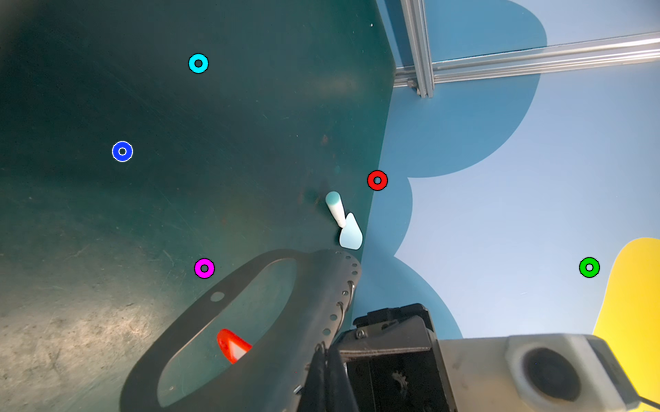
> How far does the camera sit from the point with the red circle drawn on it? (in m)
0.679
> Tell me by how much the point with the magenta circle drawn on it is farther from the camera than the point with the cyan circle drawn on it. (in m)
0.039
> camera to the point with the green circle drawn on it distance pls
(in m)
0.487
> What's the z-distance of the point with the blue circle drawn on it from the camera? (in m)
0.160
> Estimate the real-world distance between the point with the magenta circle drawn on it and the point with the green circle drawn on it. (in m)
0.727
